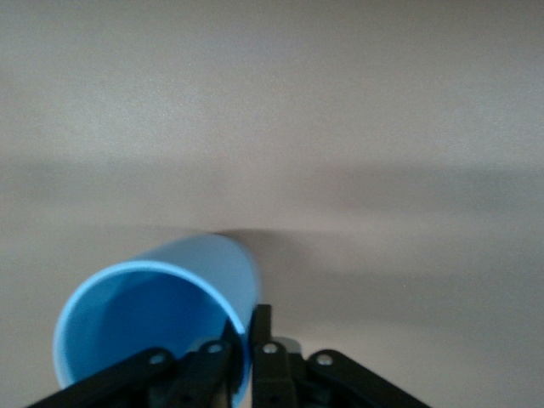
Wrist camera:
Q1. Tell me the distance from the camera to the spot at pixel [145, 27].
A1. It's 8.4 inches away.

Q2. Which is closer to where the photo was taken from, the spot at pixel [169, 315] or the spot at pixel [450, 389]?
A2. The spot at pixel [169, 315], it seems.

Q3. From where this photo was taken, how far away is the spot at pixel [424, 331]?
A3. I'd say 9.1 inches.

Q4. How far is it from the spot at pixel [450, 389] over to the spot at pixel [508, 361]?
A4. Roughly 1.7 inches.

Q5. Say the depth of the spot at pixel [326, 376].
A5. The camera is 4.0 inches from the spot at pixel [326, 376].

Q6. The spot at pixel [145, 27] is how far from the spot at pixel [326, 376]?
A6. Estimated: 8.9 inches.

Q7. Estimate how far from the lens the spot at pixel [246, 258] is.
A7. That's 8.9 inches.

